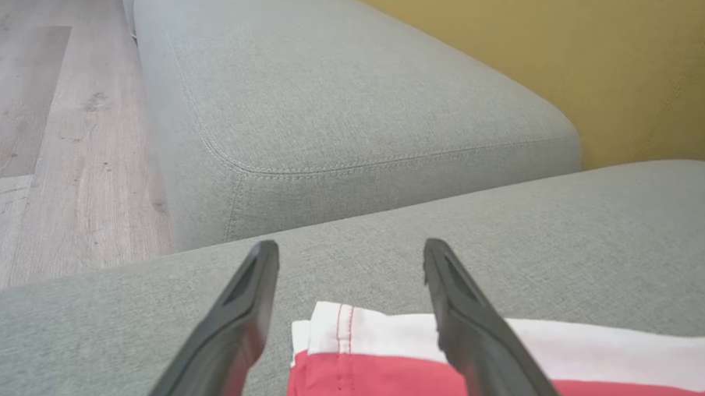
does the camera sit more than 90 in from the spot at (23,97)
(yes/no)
No

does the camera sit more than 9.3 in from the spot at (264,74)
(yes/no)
Yes

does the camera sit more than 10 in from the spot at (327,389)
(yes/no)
No

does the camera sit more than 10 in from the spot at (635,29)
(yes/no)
Yes

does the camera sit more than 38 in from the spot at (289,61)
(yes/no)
No

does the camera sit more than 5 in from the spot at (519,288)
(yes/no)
Yes

